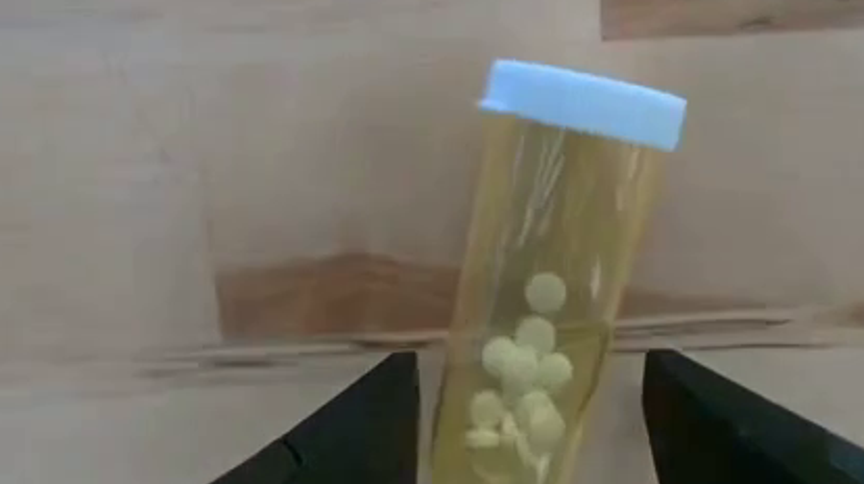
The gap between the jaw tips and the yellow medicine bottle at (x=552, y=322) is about 1.1cm.
